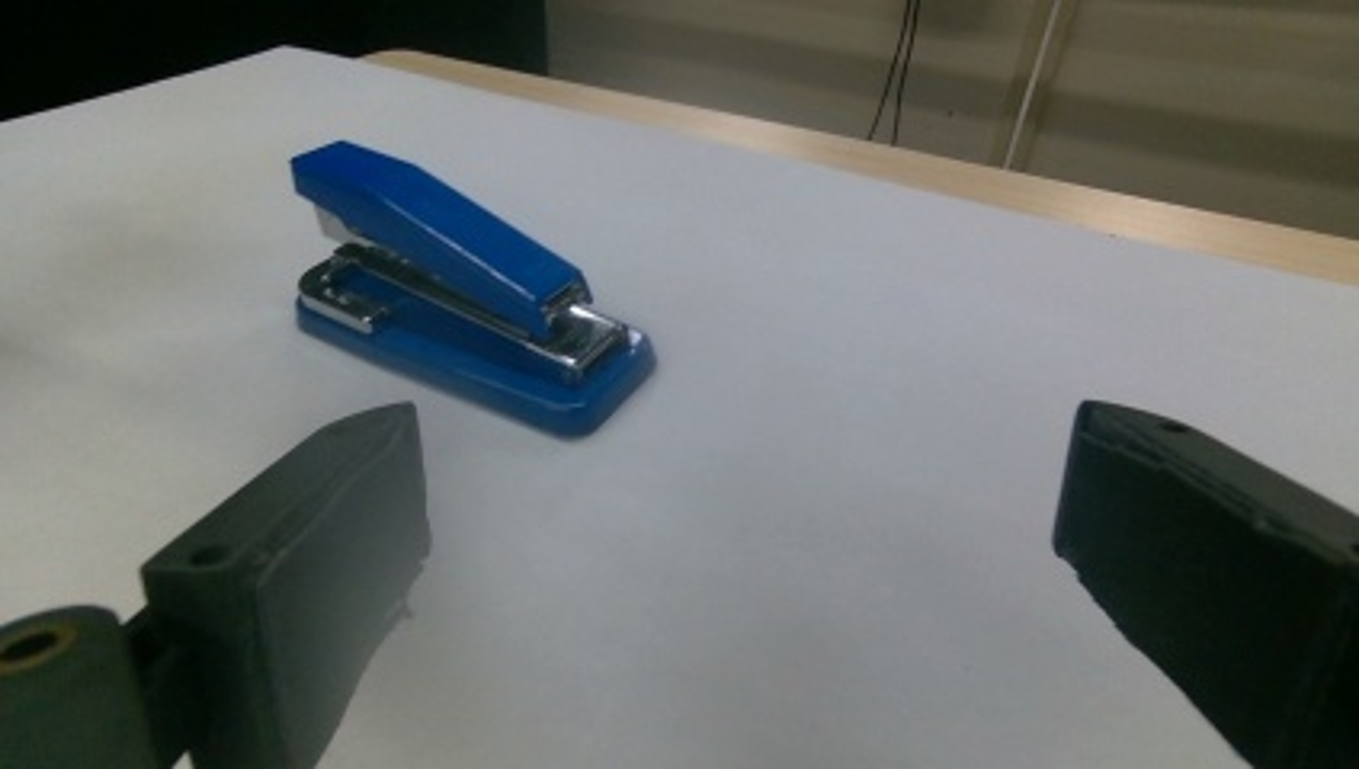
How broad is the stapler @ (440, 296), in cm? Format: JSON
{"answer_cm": 5.7}
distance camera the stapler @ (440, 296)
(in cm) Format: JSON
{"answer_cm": 22.9}
